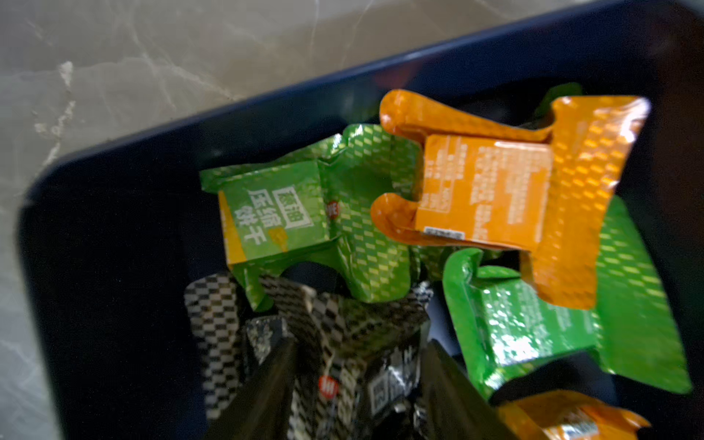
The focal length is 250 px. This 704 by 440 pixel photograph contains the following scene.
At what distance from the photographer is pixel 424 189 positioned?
8.3 cm

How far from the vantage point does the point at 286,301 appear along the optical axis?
90mm

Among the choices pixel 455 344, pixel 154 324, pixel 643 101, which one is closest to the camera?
pixel 643 101

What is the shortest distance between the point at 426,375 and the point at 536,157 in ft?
0.265

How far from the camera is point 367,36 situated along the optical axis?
119 mm

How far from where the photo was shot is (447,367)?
7.6 cm

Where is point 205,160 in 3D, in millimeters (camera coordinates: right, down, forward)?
(-55, -19, 91)

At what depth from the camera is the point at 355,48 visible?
0.119 metres

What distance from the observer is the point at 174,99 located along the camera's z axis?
0.398 feet

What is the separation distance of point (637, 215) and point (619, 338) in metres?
0.046

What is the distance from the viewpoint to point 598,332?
0.100 meters

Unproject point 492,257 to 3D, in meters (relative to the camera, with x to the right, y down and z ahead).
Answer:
(0.057, 0.017, 0.101)

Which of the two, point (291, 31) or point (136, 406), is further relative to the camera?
point (291, 31)

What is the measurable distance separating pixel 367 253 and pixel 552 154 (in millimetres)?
70

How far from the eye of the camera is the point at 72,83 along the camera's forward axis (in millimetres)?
122

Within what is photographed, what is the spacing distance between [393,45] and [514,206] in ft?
0.295

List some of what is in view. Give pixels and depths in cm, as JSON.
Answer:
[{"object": "green packet", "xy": [275, 213], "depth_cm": 9.4}, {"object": "dark blue box", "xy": [113, 228], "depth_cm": 8.6}, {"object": "orange packet", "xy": [495, 183], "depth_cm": 8.1}, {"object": "black packet", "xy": [343, 327], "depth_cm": 8.1}]

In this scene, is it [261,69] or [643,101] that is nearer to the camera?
[643,101]
